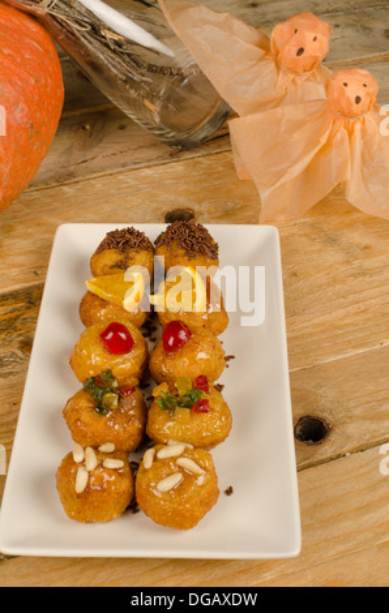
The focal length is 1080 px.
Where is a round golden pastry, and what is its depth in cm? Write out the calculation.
Location: (182, 493)
Edge pixels: (136, 498), (217, 478)
Apparent size = √((217 - 136)² + (498 - 478)²) = 83 px
True size ≈ 4.3 cm
Depth = focal length · true size / apparent size = 1080 · 4.3 / 83 = 56.0 cm
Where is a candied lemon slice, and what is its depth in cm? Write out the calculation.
Location: (119, 288)
Edge pixels: (85, 283), (144, 291)
Apparent size = √((144 - 85)² + (291 - 283)²) = 60 px
True size ≈ 3.6 cm
Depth = focal length · true size / apparent size = 1080 · 3.6 / 60 = 64.8 cm
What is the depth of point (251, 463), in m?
0.598
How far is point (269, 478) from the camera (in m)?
0.586
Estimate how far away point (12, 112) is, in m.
0.709
